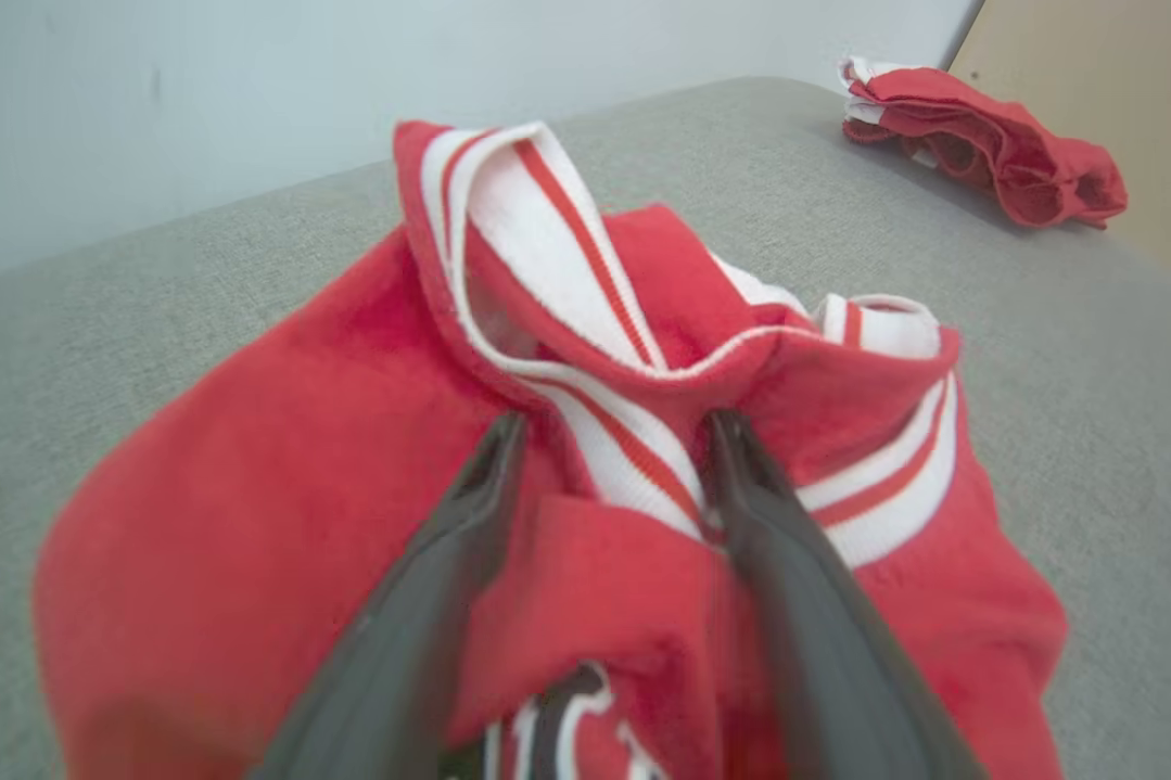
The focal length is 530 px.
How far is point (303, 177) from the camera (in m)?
0.371
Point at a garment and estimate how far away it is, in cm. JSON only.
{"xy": [975, 136], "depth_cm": 28.6}
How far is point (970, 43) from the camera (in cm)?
91.9
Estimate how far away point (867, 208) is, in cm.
31.7
